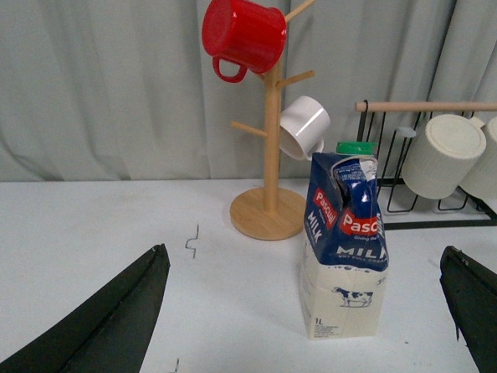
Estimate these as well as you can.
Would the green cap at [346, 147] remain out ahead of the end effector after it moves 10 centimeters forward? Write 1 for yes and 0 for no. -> 1
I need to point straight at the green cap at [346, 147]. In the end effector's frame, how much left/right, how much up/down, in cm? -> right: 5.9 centimeters; down: 5.2 centimeters
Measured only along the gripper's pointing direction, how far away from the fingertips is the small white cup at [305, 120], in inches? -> 14.1 inches
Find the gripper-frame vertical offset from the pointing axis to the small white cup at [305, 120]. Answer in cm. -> down: 9.2 centimeters
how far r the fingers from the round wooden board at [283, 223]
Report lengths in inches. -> 15.4 inches
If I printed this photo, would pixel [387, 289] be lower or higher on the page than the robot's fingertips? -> lower
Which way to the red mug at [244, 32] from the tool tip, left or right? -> left
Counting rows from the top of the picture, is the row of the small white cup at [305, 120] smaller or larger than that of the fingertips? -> smaller
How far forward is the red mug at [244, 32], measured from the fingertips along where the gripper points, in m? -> 0.286 meters
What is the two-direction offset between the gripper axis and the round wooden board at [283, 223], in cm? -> right: 1.4 centimeters; down: 23.3 centimeters
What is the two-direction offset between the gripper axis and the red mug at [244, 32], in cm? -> left: 3.2 centimeters; up: 2.8 centimeters
